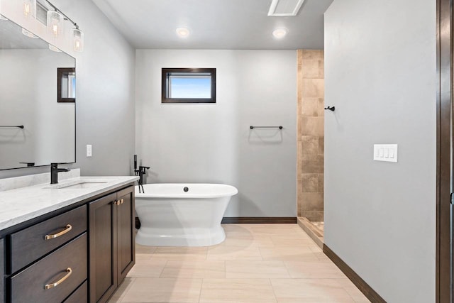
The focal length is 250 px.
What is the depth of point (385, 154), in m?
1.69
